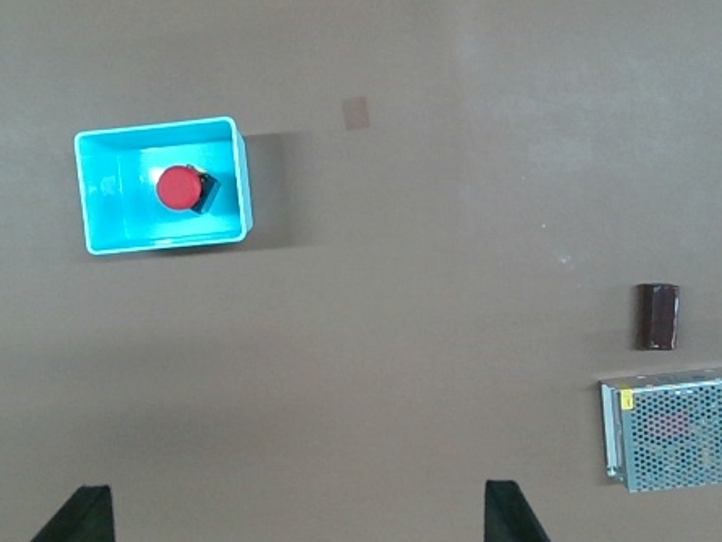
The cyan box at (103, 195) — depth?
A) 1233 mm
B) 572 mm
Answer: B)
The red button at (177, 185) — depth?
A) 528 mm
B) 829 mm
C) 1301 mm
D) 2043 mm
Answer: A)
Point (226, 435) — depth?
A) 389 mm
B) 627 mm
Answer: B)
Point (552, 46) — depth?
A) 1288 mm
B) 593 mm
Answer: B)
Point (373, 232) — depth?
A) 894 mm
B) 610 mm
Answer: B)
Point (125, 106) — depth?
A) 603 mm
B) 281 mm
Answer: A)
